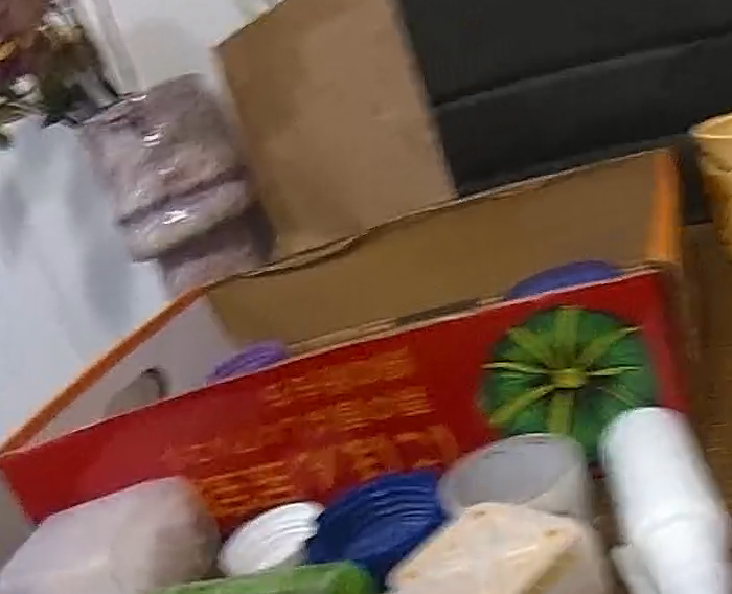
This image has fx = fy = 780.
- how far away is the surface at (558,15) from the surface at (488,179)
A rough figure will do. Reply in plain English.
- As the crow flies, the surface at (488,179) to the surface at (558,15) is 13 centimeters.
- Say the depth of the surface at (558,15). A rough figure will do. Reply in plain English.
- The depth at the surface at (558,15) is 50 centimeters.
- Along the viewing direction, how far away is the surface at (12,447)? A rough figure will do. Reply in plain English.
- The range from the camera to the surface at (12,447) is 37 centimeters.
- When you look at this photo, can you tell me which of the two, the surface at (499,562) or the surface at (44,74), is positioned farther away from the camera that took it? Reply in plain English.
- As for the surface at (499,562) and the surface at (44,74), the farther away is the surface at (44,74).
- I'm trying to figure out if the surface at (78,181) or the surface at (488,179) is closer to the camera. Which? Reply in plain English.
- Of the surface at (488,179) and the surface at (78,181), the one nearer the lens is the surface at (488,179).
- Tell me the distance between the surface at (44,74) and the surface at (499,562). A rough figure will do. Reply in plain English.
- Between the surface at (44,74) and the surface at (499,562), the distance is 63 centimeters.
